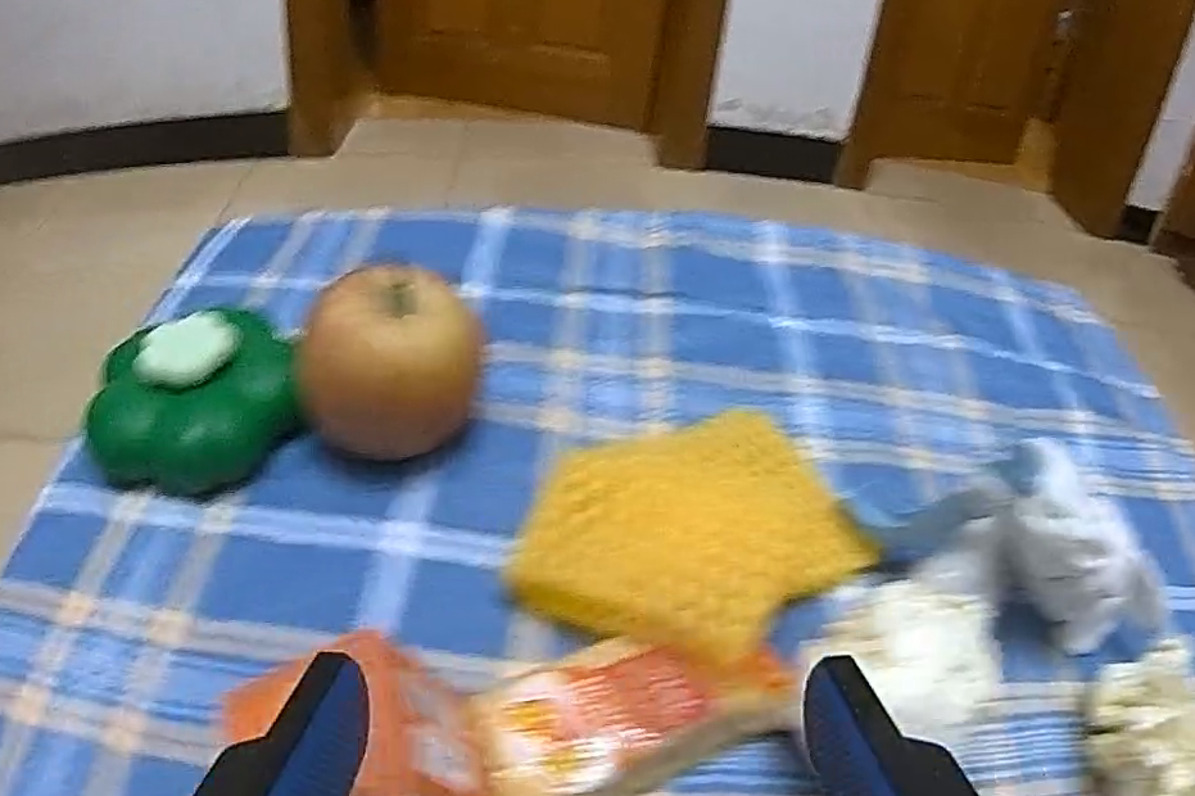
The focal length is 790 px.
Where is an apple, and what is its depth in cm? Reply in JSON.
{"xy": [390, 365], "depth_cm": 24.8}
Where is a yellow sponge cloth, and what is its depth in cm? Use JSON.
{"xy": [696, 538], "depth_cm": 22.2}
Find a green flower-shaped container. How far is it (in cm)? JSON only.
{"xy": [195, 403], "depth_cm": 25.6}
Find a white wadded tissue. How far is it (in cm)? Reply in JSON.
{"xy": [1074, 551], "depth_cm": 20.5}
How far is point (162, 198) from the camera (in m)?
1.547
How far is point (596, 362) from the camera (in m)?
0.333
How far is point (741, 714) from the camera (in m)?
0.207
